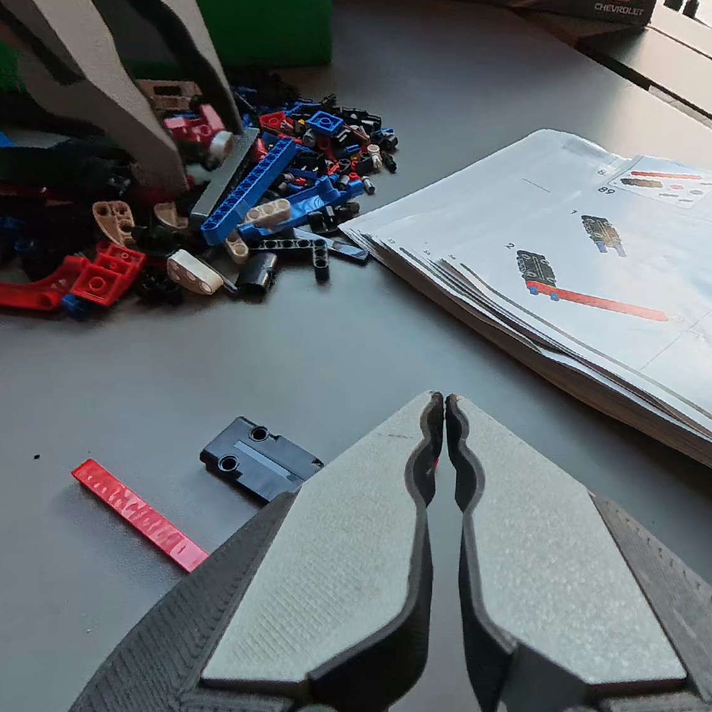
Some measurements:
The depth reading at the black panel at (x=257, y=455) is nineteen centimetres.
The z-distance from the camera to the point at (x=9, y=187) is thirty-one centimetres.
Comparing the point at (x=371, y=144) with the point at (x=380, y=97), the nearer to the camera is the point at (x=371, y=144).
